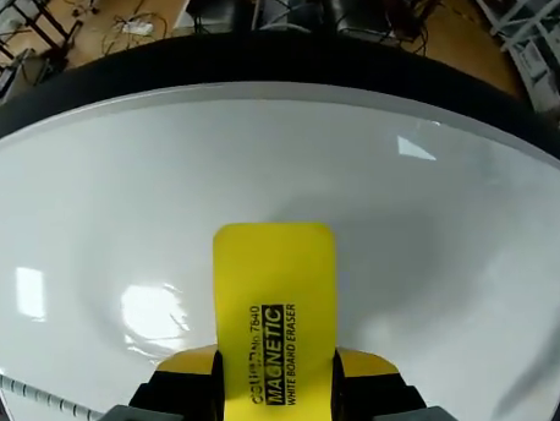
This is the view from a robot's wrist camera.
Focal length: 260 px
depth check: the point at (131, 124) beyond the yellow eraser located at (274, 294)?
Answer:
yes
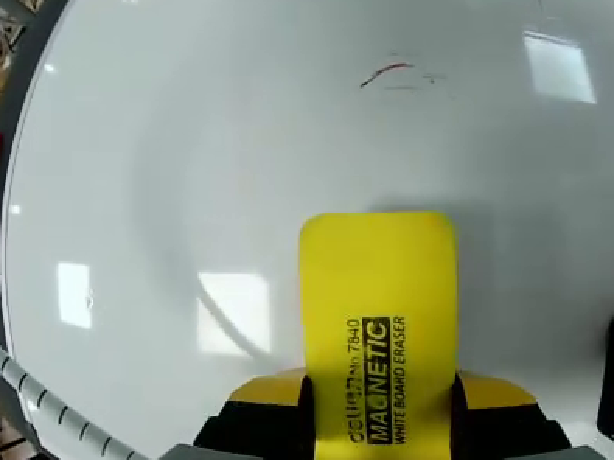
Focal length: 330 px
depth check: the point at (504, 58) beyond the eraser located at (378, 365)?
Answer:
yes
